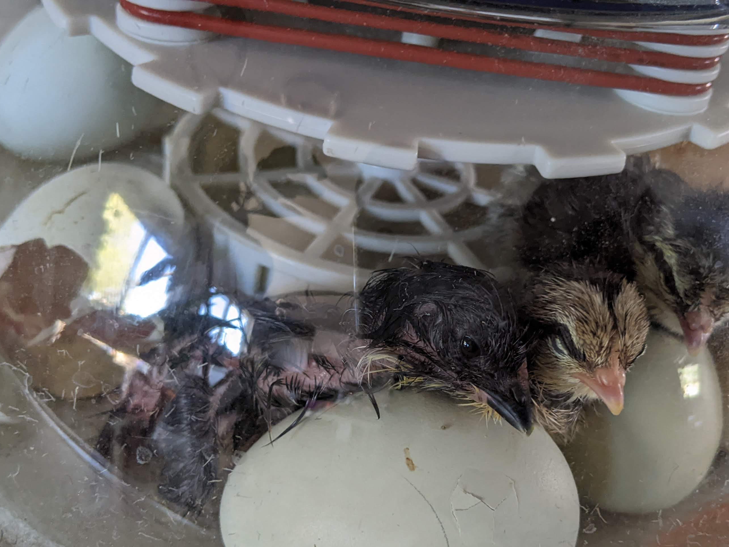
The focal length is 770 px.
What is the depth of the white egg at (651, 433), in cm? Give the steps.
Edge pixels: (708, 351), (584, 501)
Real size ≈ 3.7 cm
Size in pixels = √((708 - 584)² + (501 - 351)²) = 195 px
Depth = focal length × real size / size in pixels = 770 × 3.7 / 195 = 14.6 cm
